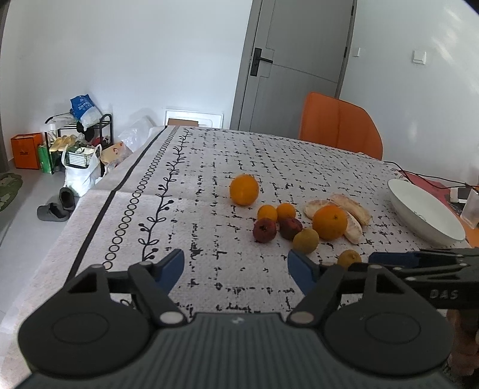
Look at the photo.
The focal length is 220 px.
[INFO] the small brown fruit at (265, 227) grip opening: 24 millimeters.
[INFO] the white plate at (418, 208)–the rack at (107, 119) distance: 2024 millimeters.
